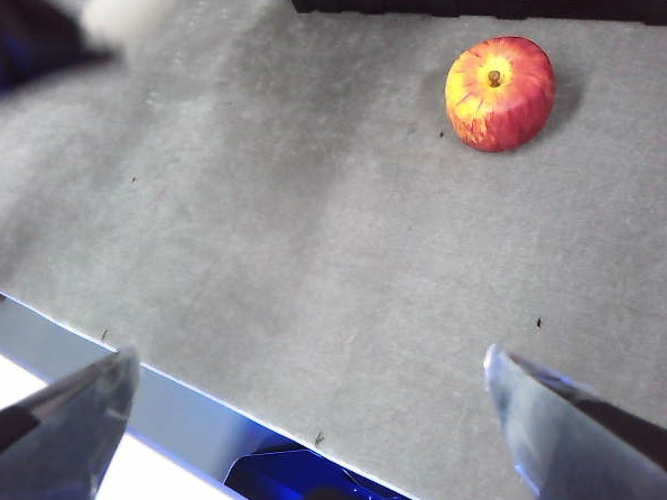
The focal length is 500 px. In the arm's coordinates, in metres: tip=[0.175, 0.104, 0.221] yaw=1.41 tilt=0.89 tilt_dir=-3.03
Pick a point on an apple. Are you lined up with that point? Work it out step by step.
Apple: pixel (501, 81)
Where the gripper would land, going straight down: (423, 454)
Gap right in the image ≈ 0.078 m
Gap up in the image ≈ 0.216 m
Image right, in the arm's axes = (cos(yaw), sin(yaw)) = (cos(1.41), sin(1.41)) = (0.160, 0.987)
Image up, in the arm's axes = (-sin(yaw), cos(yaw)) = (-0.987, 0.160)
Move = gap right · image right + gap up · image up = 0.078 · (0.160, 0.987) + 0.216 · (-0.987, 0.160) = (-0.201, 0.112) m
Goal = tip + move = (0.175, 0.104) + (-0.201, 0.112) = (-0.026, 0.216) m
Length of the move = √((-0.201)² + 0.112²) = 0.230 m
Lined up (within 0.02 m)? 0.230 ≥ 0.02, so no
